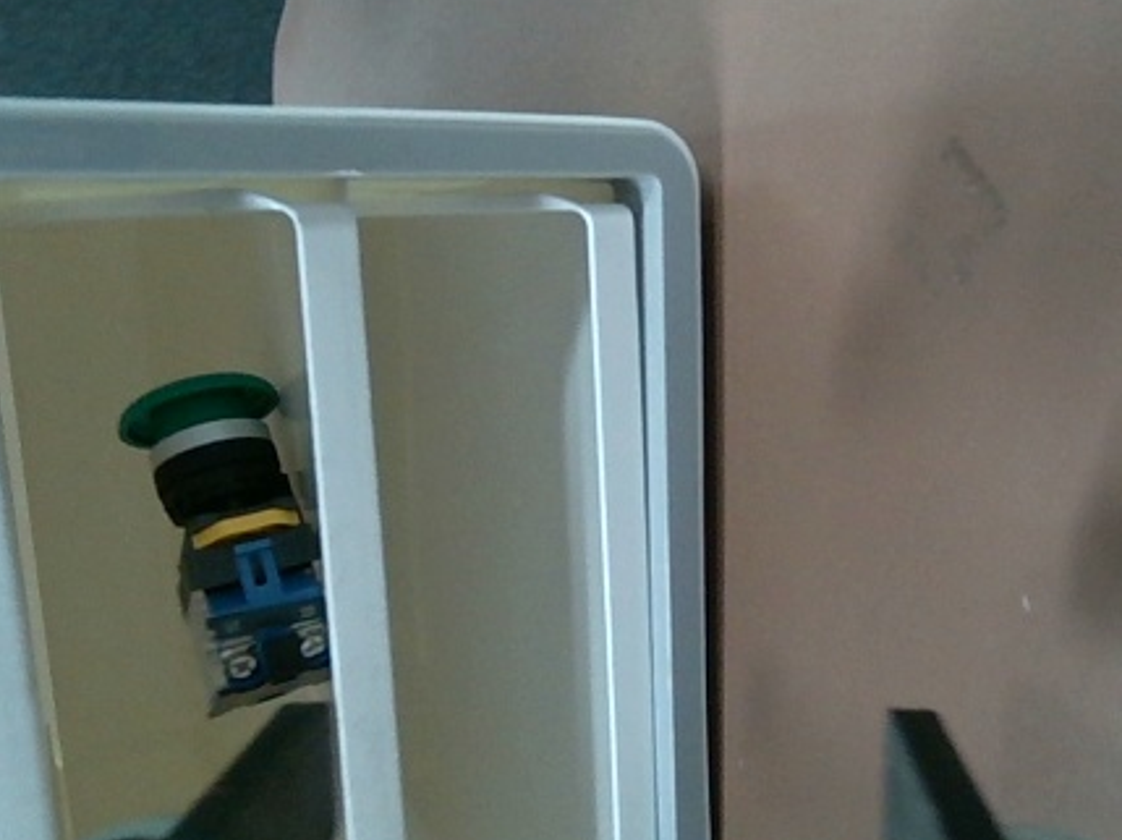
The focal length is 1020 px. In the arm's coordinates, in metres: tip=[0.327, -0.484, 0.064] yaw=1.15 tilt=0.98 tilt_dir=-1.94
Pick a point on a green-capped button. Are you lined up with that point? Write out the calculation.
Green-capped button: pixel (223, 532)
Spot straight below the gripper: (913, 667)
Offset right in the picture ≈ -0.116 m
Offset up in the picture ≈ 0.020 m
Picture right, in the arm's axes = (cos(yaw), sin(yaw)) = (cos(1.15), sin(1.15)) = (0.408, 0.913)
Picture up, in the arm's axes = (-sin(yaw), cos(yaw)) = (-0.913, 0.408)
Move = offset right · picture right + offset up · picture up = -0.116 · (0.408, 0.913) + 0.020 · (-0.913, 0.408) = (-0.066, -0.098) m
Goal = tip + move = (0.327, -0.484) + (-0.066, -0.098) = (0.261, -0.582) m
Length of the move = √((-0.066)² + (-0.098)²) = 0.118 m
Lined up (within 0.02 m)? 0.118 ≥ 0.02, so no
